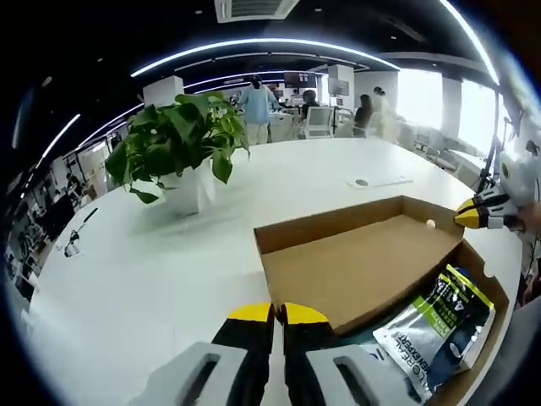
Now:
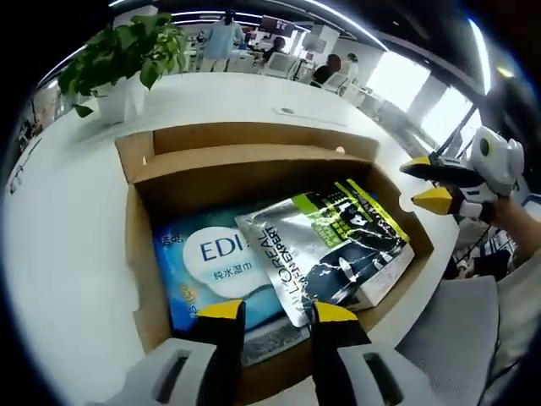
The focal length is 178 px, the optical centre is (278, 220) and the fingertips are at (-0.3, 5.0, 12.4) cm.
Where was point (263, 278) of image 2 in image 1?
[400, 376]
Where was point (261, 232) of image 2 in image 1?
[395, 341]
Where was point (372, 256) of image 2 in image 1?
[472, 335]
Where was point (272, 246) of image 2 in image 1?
[405, 350]
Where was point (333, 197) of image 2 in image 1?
[440, 290]
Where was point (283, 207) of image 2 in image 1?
[409, 314]
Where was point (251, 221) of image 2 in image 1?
[386, 333]
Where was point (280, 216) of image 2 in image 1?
[407, 322]
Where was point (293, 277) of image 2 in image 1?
[421, 369]
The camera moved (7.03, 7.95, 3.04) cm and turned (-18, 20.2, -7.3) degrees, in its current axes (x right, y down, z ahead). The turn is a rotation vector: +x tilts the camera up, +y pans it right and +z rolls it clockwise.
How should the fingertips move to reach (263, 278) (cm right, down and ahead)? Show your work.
Match in image 1: (400, 376)
Lens distortion: too large to triangulate
Depth by eye ≈ 14.1 cm
Right of the camera ≈ -1.3 cm
Down from the camera ≈ 4.8 cm
Offset = (right, down, depth) − fingertips = (-1.3, 4.8, 14.1) − (-0.3, 5.0, 12.4) = (-1.0, -0.2, 1.7) cm
Between the fingers? no
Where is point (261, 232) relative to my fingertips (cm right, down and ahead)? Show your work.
Match in image 1: (395, 341)
Lens distortion: too large to triangulate
Depth by eye ≈ 16.4 cm
Right of the camera = (x − centre x) × depth ÷ focal length = (261 − 278) × 16.4 ÷ 178 = -1.6 cm
Down from the camera = (y − centre y) × depth ÷ focal length = (232 − 220) × 16.4 ÷ 178 = 1.1 cm
Offset = (right, down, depth) − fingertips = (-1.6, 1.1, 16.4) − (-0.3, 5.0, 12.4) = (-1.3, -3.9, 4.0) cm
Between the fingers? no
